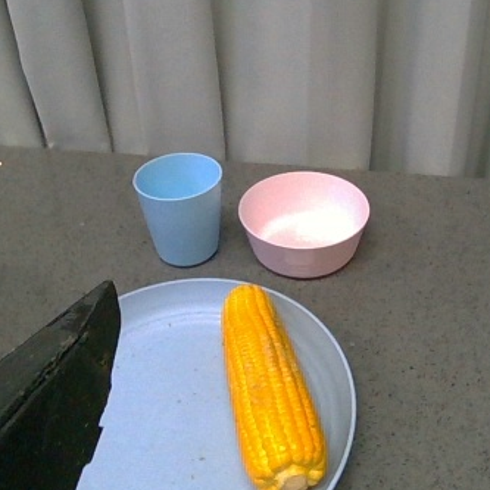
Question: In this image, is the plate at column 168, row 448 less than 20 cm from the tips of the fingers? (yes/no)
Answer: no

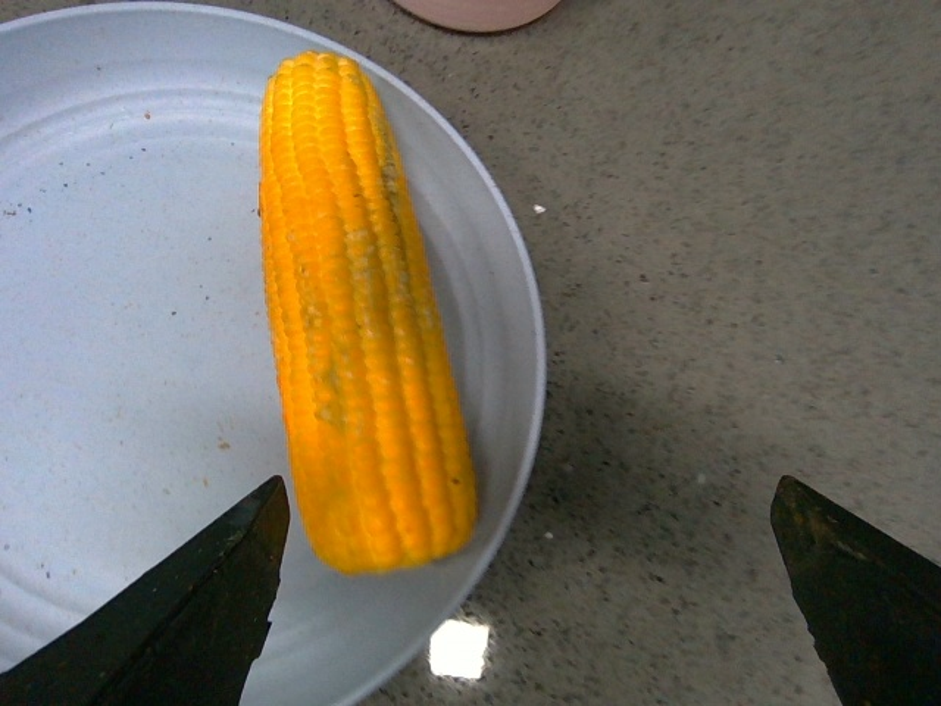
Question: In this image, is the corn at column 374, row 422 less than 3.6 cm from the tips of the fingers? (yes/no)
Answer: no

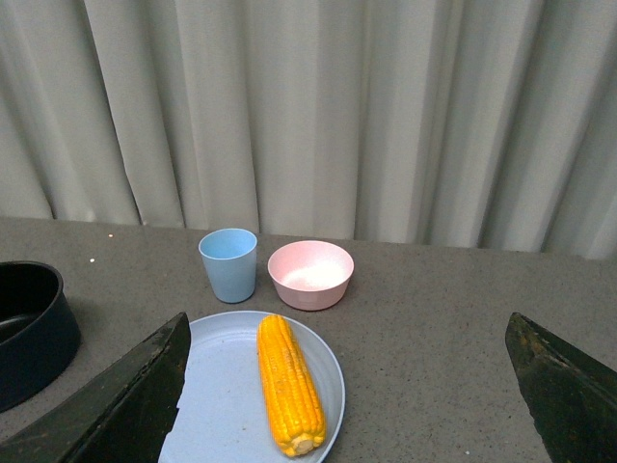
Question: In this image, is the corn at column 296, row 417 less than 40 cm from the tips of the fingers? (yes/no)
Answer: yes

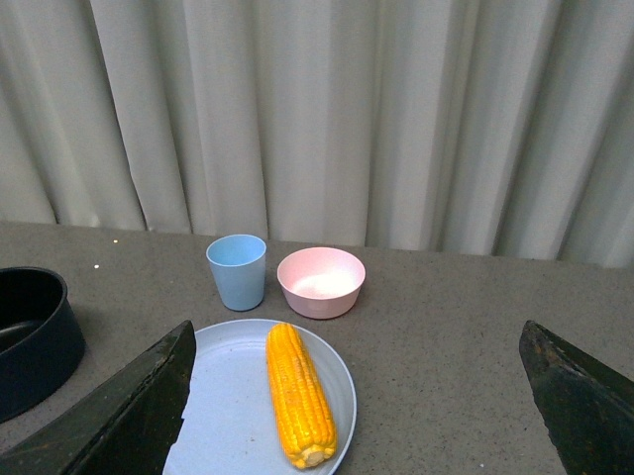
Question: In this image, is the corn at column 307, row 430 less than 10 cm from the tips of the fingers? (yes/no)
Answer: no

